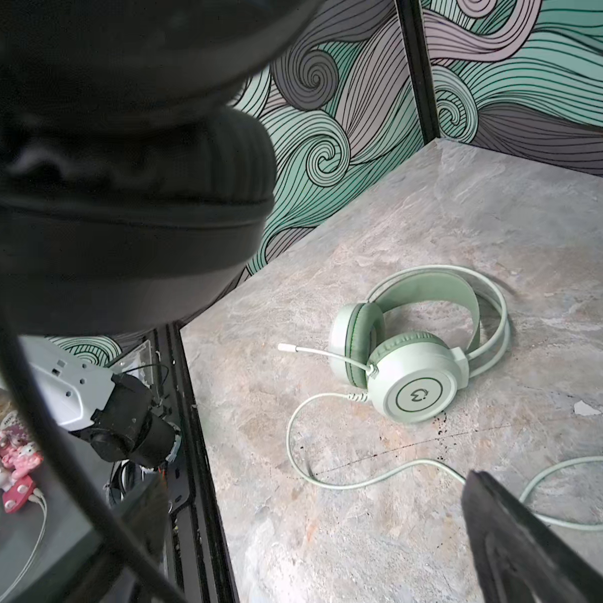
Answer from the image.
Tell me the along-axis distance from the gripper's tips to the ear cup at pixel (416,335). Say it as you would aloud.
twenty-five centimetres
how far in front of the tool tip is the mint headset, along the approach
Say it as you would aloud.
twenty-two centimetres
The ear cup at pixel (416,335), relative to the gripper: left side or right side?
right
